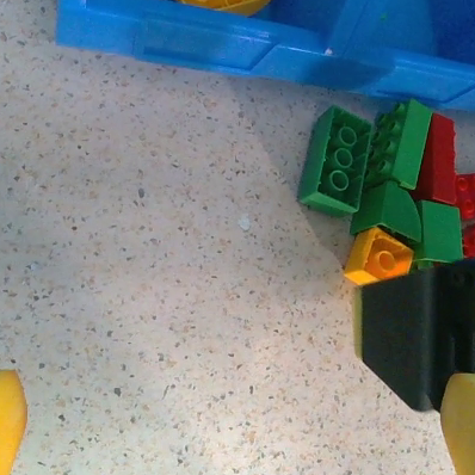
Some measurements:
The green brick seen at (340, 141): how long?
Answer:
approximately 6.8 centimeters
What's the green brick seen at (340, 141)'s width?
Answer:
approximately 3.8 centimeters
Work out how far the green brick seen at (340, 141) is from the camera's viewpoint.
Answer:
approximately 29.2 centimeters
